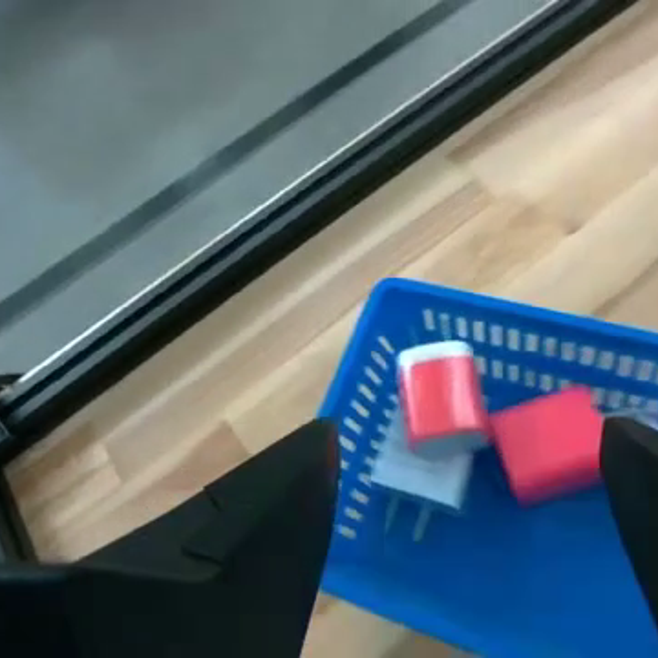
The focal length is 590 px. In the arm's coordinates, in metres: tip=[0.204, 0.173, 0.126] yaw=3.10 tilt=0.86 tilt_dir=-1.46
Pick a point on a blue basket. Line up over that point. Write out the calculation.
Blue basket: pixel (514, 583)
Where the gripper would land: (512, 550)
Gap right in the image ≈ 0.000 m
Gap up in the image ≈ -0.012 m
Image right, in the arm's axes = (cos(yaw), sin(yaw)) = (cos(3.10), sin(3.10)) = (-0.999, 0.042)
Image up, in the arm's axes = (-sin(yaw), cos(yaw)) = (-0.042, -0.999)
Move = gap right · image right + gap up · image up = 0.000 · (-0.999, 0.042) + (-0.012) · (-0.042, -0.999) = (0.001, 0.012) m
Goal = tip + move = (0.204, 0.173) + (0.001, 0.012) = (0.205, 0.185) m
Length of the move = √(0.001² + 0.012²) = 0.012 m
Lined up before moving (within 0.02 m)? 0.012 < 0.02, so yes
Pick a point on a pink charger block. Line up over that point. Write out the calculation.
Pink charger block: pixel (547, 430)
Where the gripper would land: (512, 550)
Gap right in the image ≈ 0.017 m
Gap up in the image ≈ 0.039 m
Image right, in the arm's axes = (cos(yaw), sin(yaw)) = (cos(3.10), sin(3.10)) = (-0.999, 0.042)
Image up, in the arm's axes = (-sin(yaw), cos(yaw)) = (-0.042, -0.999)
Move = gap right · image right + gap up · image up = 0.017 · (-0.999, 0.042) + 0.039 · (-0.042, -0.999) = (-0.019, -0.038) m
Goal = tip + move = (0.204, 0.173) + (-0.019, -0.038) = (0.185, 0.135) m
Length of the move = √((-0.019)² + (-0.038)²) = 0.042 m
Lined up before moving (within 0.02 m)? 0.042 ≥ 0.02, so no
